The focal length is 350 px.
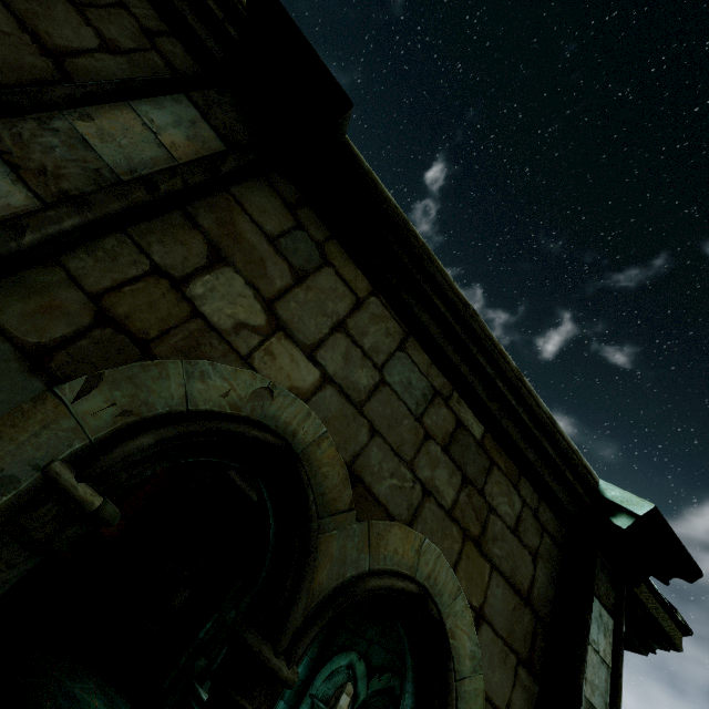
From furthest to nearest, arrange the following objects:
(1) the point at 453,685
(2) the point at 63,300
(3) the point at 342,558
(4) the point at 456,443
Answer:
(4) the point at 456,443
(1) the point at 453,685
(3) the point at 342,558
(2) the point at 63,300

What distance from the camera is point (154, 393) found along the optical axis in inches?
55.3

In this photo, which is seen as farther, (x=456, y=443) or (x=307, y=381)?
(x=456, y=443)

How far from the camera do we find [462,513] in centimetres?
218

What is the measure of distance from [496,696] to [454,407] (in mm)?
1579

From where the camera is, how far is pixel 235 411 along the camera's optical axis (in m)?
1.57

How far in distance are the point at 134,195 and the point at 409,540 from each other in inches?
81.3

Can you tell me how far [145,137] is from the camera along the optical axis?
1.56 metres

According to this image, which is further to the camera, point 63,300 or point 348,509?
point 348,509

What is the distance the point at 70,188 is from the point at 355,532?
73.5 inches

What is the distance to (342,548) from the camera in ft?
5.44

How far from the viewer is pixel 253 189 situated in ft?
6.59

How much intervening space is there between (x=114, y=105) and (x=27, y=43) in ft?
1.54

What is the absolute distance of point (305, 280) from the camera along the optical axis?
6.67 ft

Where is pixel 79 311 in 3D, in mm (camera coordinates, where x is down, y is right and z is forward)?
(-162, -1043, 1343)

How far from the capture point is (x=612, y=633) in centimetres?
244

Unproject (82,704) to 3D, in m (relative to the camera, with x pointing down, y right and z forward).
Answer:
(6.12, -4.76, 6.20)

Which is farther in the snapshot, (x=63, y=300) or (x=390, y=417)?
(x=390, y=417)

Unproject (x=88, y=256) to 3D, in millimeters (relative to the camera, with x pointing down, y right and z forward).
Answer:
(-393, -1067, 1420)

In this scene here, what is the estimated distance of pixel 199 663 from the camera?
8.48 m

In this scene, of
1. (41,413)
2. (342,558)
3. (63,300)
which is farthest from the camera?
(342,558)

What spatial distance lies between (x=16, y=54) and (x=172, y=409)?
64.5 inches

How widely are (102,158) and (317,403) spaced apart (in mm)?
1386
